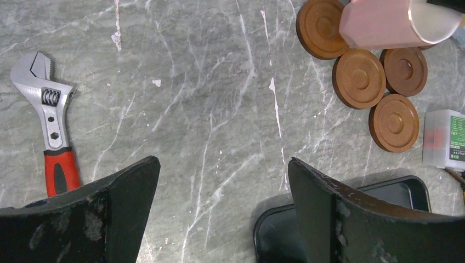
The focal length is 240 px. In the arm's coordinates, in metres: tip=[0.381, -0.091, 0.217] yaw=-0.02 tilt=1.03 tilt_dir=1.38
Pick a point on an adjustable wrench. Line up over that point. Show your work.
Adjustable wrench: pixel (49, 94)
Spot straight below the gripper: (189, 160)
Offset right in the picture ≈ -0.177 m
Offset up in the picture ≈ 0.077 m
Picture right, in the arm's axes = (cos(yaw), sin(yaw)) = (cos(-0.02), sin(-0.02)) = (1.000, -0.020)
Picture up, in the arm's axes = (-sin(yaw), cos(yaw)) = (0.020, 1.000)
Move = offset right · picture right + offset up · picture up = -0.177 · (1.000, -0.020) + 0.077 · (0.020, 1.000) = (-0.175, 0.081) m
Goal = tip + move = (0.381, -0.091) + (-0.175, 0.081) = (0.206, -0.010) m
Distance to move = √((-0.175)² + 0.081²) = 0.193 m
Lined up before moving (within 0.02 m)? 0.193 ≥ 0.02, so no
